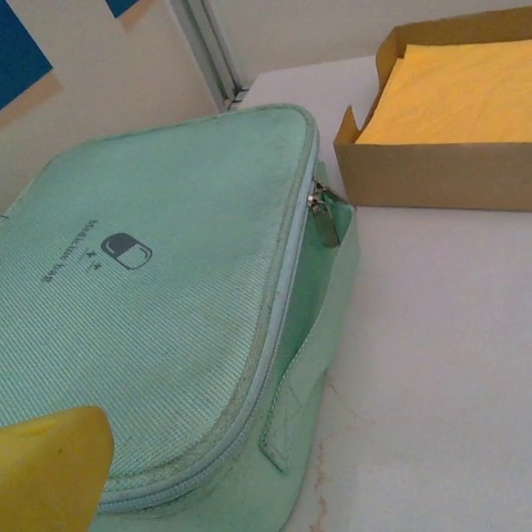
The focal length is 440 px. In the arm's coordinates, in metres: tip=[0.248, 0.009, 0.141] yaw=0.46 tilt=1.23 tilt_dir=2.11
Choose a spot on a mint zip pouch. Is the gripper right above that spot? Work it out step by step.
Mint zip pouch: at (122, 300)
Going straight down, the gripper lands: below the image
Offset right in the image ≈ -0.113 m
Offset up in the image ≈ 0.094 m
Image right, in the arm's axes = (cos(yaw), sin(yaw)) = (cos(0.46), sin(0.46)) = (0.896, 0.444)
Image up, in the arm's axes = (-sin(yaw), cos(yaw)) = (-0.444, 0.896)
Move = offset right × image right + offset up × image up = -0.113 × (0.896, 0.444) + 0.094 × (-0.444, 0.896) = (-0.143, 0.034) m
Target = tip + move = (0.248, 0.009) + (-0.143, 0.034) = (0.105, 0.043) m
Distance to move = √((-0.143)² + 0.034²) = 0.147 m
Lined up (within 0.02 m)? 0.147 ≥ 0.02, so no
